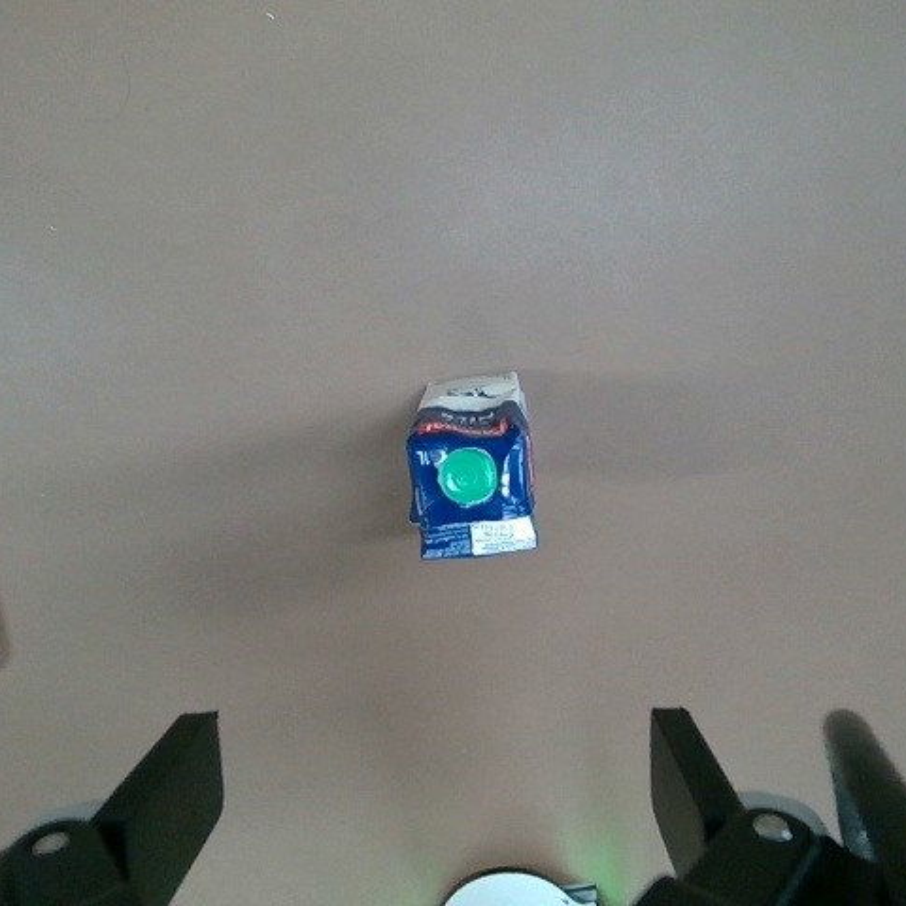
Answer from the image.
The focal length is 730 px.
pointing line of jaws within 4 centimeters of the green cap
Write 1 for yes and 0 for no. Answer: 1
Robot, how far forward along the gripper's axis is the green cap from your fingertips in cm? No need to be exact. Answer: 25
